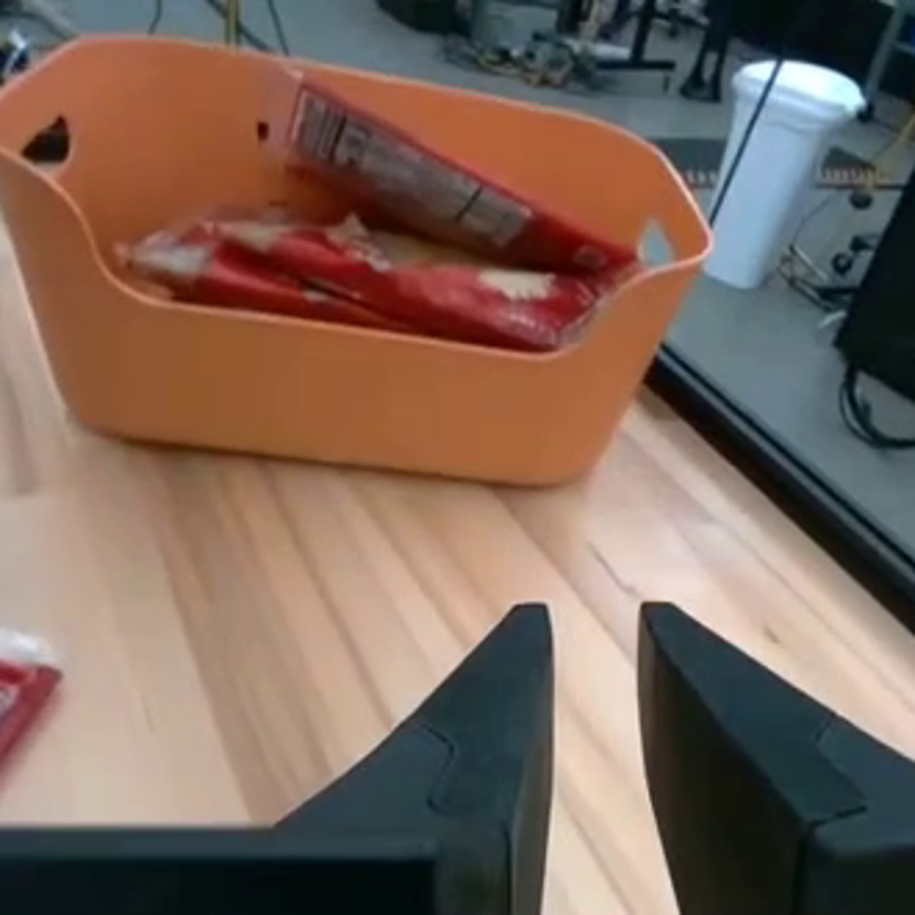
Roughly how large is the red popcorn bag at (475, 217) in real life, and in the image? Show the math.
True size ≈ 14.1 cm
Edges: (289, 120), (582, 273)
Size in the image = √((582 − 289)² + (273 − 120)²) = 331 px
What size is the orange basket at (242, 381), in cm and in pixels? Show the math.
True size ≈ 24.5 cm
Edges: (7, 220), (675, 309)
Size in the image = √((675 − 7)² + (309 − 220)²) = 674 px
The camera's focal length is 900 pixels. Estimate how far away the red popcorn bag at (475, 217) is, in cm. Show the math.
Depth = focal length × true size ÷ size in the image = 900 × 14.1 ÷ 331 = 38.3 cm
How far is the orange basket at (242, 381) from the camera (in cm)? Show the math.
Depth = focal length × true size ÷ size in the image = 900 × 24.5 ÷ 674 = 32.7 cm
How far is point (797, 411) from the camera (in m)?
2.210
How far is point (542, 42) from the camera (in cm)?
399.1
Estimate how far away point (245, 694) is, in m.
0.289
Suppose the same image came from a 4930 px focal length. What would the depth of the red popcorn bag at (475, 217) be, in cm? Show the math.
Depth = focal length × true size ÷ size in the image = 4930 × 14.1 ÷ 331 = 210.0 cm
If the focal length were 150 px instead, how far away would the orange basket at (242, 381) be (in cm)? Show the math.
Depth = focal length × true size ÷ size in the image = 150 × 24.5 ÷ 674 = 5.5 cm
